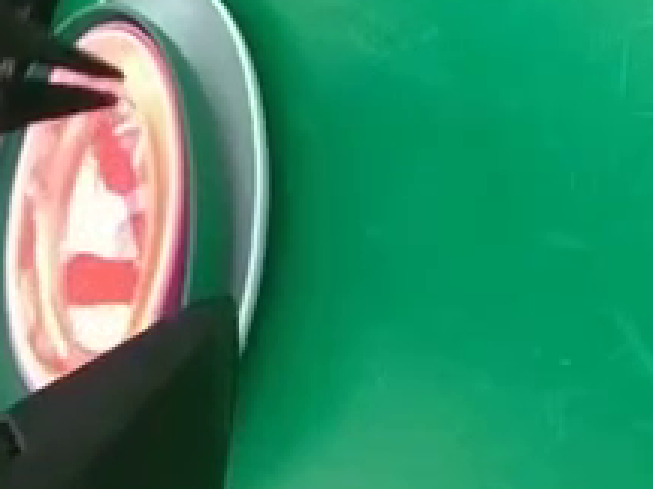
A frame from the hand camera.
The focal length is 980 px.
The point at 246,252 is at a depth of 41 centimetres.
Straight-line distance, the point at 246,252 to the point at 7,285: 21 centimetres.
Between the point at 164,345 and the point at 536,239, the nearer to the camera turns out to be the point at 164,345.
Comparing how far the point at 252,445 and the point at 7,285 are from the camera, the nearer is the point at 252,445.
Relative to the camera, the point at 110,249 sits at a depth of 49 centimetres.
